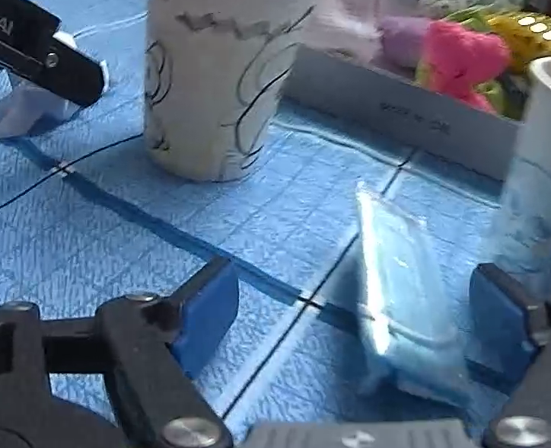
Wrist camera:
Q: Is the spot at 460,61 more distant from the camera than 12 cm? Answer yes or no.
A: yes
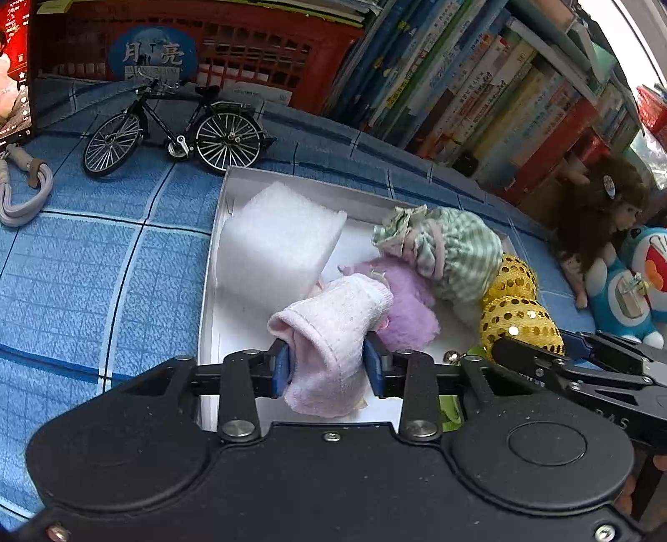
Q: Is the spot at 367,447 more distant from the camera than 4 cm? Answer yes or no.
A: yes
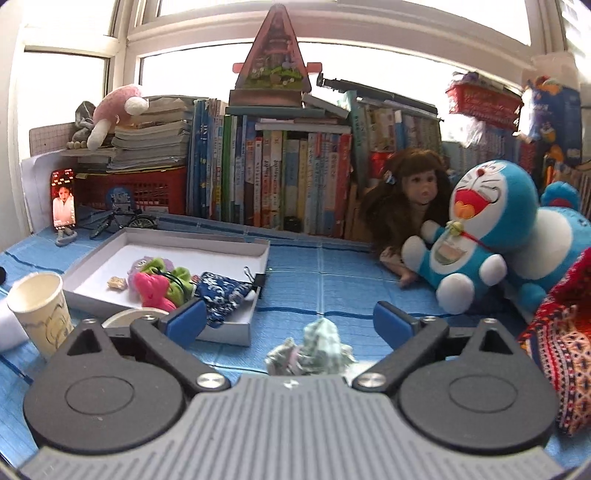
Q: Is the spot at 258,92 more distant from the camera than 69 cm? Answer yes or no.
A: no
